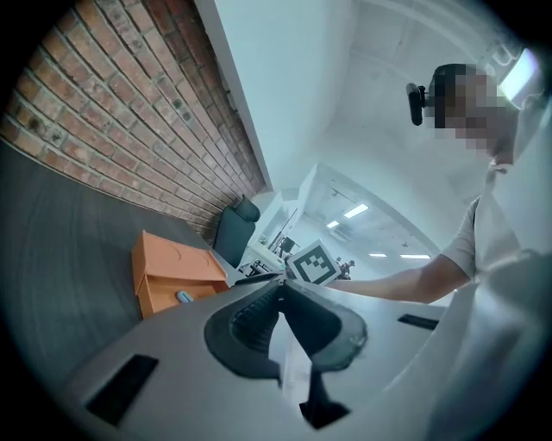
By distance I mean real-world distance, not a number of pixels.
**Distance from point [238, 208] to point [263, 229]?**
782 mm.

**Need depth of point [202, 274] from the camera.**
306 mm.

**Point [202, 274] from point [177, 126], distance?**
582 mm.

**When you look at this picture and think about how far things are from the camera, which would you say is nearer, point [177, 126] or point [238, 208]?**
Point [177, 126].

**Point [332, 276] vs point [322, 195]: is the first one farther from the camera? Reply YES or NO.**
NO.

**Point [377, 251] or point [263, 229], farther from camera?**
Point [377, 251].

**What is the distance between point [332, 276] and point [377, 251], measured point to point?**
6597 mm.

